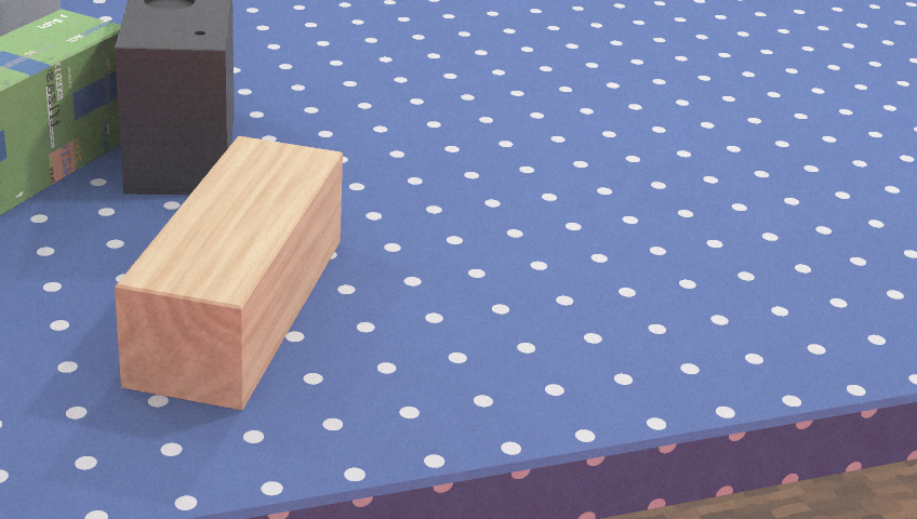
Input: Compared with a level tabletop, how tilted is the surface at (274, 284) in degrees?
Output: 90
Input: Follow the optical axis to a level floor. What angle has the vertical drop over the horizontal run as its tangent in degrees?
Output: 31
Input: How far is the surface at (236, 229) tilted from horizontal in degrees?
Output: 0
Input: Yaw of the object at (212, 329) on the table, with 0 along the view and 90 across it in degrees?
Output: 10
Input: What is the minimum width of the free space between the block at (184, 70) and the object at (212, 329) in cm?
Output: 2.6
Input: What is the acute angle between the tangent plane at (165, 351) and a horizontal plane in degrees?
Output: 90
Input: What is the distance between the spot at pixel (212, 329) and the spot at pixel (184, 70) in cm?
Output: 14.3
